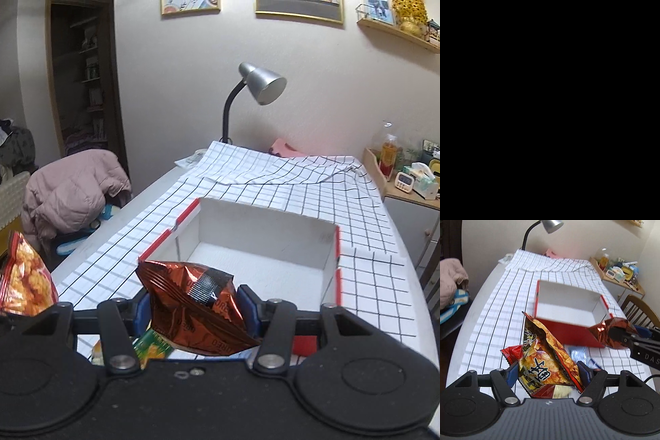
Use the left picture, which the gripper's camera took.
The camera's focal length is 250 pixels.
Input: Is the gap between the camera and the crumpled copper-red Oreo packet near (194, 304) smaller than 0.18 m? Yes or no?
Output: yes
Input: the spot at (279, 414) or the green packet near (152, 348) nearer to camera
Output: the spot at (279, 414)
Input: I need the actual distance from the red box near (336, 271) to the pink jacket near (74, 196), not the on-screen one. Roughly is fine.
Output: 1.02 m
Input: 1 m: is the desk lamp near (262, 86) farther than that from the camera? Yes or no?
Output: no
